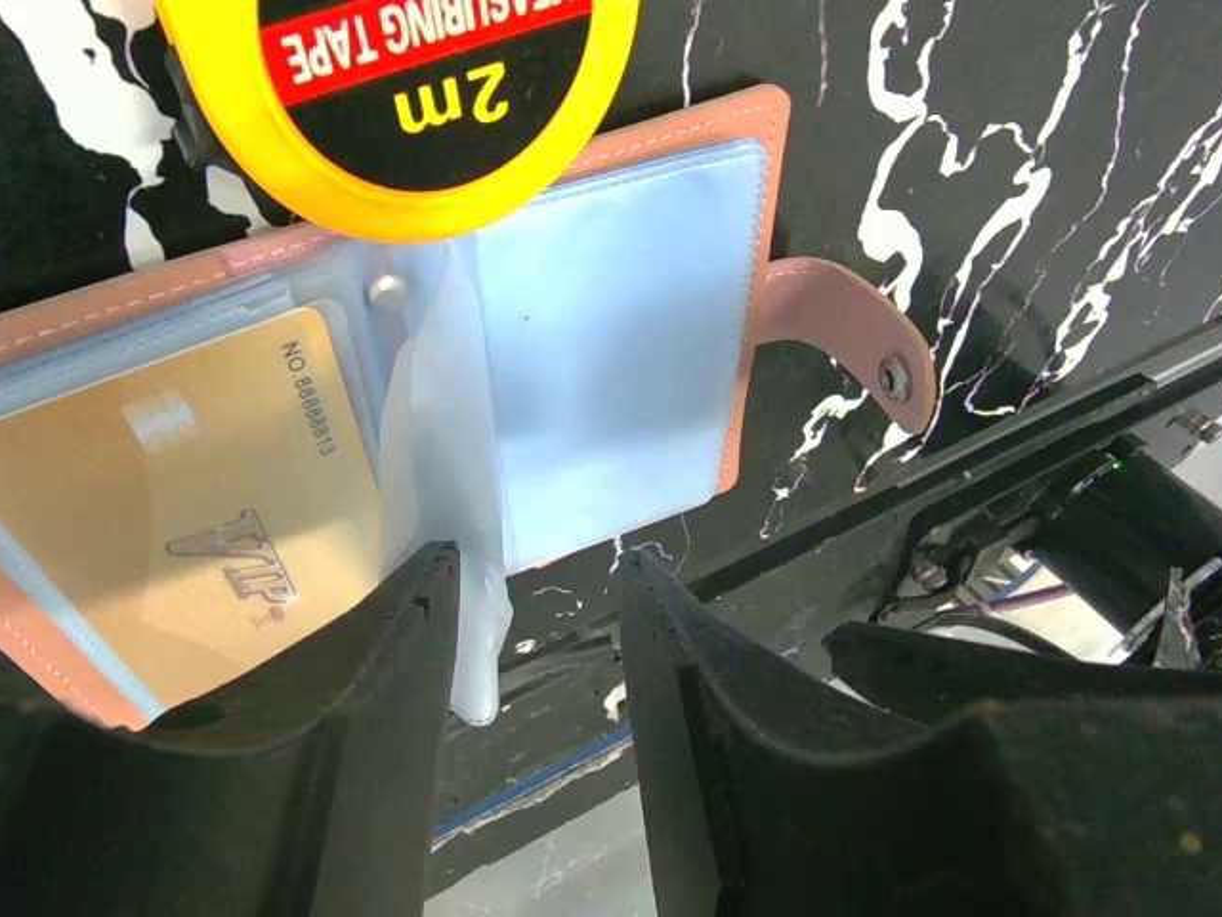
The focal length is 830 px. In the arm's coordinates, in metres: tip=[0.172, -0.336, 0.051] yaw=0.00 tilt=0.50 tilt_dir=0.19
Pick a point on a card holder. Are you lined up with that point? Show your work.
Card holder: pixel (541, 342)
Going straight down, the gripper lands at: (474, 475)
Error right in the picture ~ 0.016 m
Error up in the picture ~ 0.026 m
Picture right, in the arm's axes = (cos(yaw), sin(yaw)) = (cos(0.00), sin(0.00)) = (1.000, 0.000)
Picture up, in the arm's axes = (-sin(yaw), cos(yaw)) = (0.000, 1.000)
Move = error right * picture right + error up * picture up = 0.016 * (1.000, 0.000) + 0.026 * (0.000, 1.000) = (0.016, 0.026) m
Goal = tip + move = (0.172, -0.336) + (0.016, 0.026) = (0.188, -0.310) m
Length of the move = sqrt(0.016**2 + 0.026**2) = 0.031 m
Lined up (within 0.02 m)? 0.031 >= 0.02, so no
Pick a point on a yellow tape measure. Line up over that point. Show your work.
Yellow tape measure: pixel (401, 113)
Going straight down, the gripper lands at: (474, 475)
Error right in the picture ~ -0.011 m
Error up in the picture ~ 0.078 m
Picture right, in the arm's axes = (cos(yaw), sin(yaw)) = (cos(0.00), sin(0.00)) = (1.000, 0.000)
Picture up, in the arm's axes = (-sin(yaw), cos(yaw)) = (0.000, 1.000)
Move = error right * picture right + error up * picture up = -0.011 * (1.000, 0.000) + 0.078 * (0.000, 1.000) = (-0.011, 0.078) m
Goal = tip + move = (0.172, -0.336) + (-0.011, 0.078) = (0.161, -0.258) m
Length of the move = sqrt((-0.011)**2 + 0.078**2) = 0.079 m
Already lined up (within 0.02 m)? 0.079 >= 0.02, so no
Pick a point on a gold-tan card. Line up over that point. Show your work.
Gold-tan card: pixel (176, 486)
Going straight down, the gripper lands at: (474, 475)
Error right in the picture ~ -0.052 m
Error up in the picture ~ 0.021 m
Picture right, in the arm's axes = (cos(yaw), sin(yaw)) = (cos(0.00), sin(0.00)) = (1.000, 0.000)
Picture up, in the arm's axes = (-sin(yaw), cos(yaw)) = (0.000, 1.000)
Move = error right * picture right + error up * picture up = -0.052 * (1.000, 0.000) + 0.021 * (0.000, 1.000) = (-0.052, 0.021) m
Goal = tip + move = (0.172, -0.336) + (-0.052, 0.021) = (0.120, -0.315) m
Length of the move = sqrt((-0.052)**2 + 0.021**2) = 0.056 m
Already lined up (within 0.02 m)? 0.056 >= 0.02, so no
